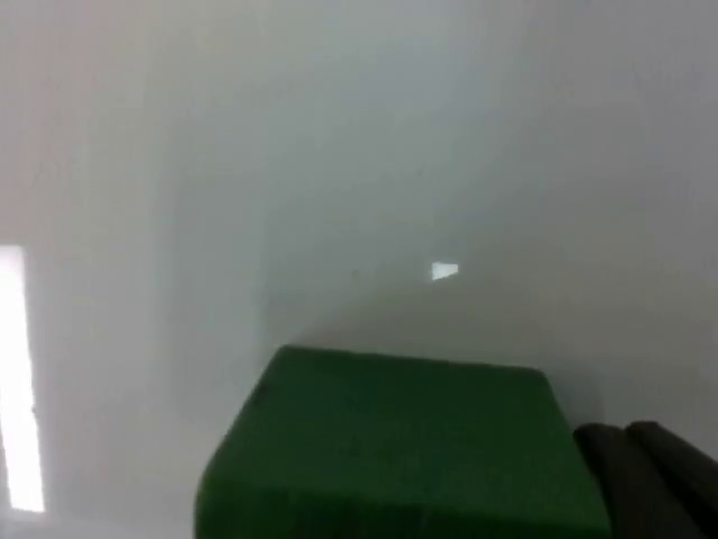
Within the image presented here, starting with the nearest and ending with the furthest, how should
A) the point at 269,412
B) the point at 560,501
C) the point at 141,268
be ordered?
1. the point at 560,501
2. the point at 269,412
3. the point at 141,268

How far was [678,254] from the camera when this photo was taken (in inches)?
4.78

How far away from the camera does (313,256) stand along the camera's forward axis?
13.0cm

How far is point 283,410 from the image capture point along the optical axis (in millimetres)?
112

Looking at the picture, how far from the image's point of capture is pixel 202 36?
12.4 centimetres

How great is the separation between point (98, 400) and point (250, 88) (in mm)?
71

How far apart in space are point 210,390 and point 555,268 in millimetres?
72

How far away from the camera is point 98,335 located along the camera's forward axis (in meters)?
0.139

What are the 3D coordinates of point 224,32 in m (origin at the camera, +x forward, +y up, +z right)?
(0.123, 0.046, -0.024)

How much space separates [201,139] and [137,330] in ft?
0.133

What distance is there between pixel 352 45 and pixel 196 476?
9.1cm

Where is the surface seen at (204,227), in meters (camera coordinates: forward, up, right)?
(0.132, 0.012, -0.029)

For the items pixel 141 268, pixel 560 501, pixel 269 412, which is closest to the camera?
pixel 560 501

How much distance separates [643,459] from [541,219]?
0.044m

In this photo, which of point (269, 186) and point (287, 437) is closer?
point (287, 437)

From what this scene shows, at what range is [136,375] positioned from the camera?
0.140 metres

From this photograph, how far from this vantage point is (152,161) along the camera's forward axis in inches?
5.12

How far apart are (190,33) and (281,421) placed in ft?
0.233

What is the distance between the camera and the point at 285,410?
0.367 ft

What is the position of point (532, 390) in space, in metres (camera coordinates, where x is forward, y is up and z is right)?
(0.121, -0.018, 0.031)

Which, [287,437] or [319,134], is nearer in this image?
[287,437]

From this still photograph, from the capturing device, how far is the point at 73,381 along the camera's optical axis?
0.142m
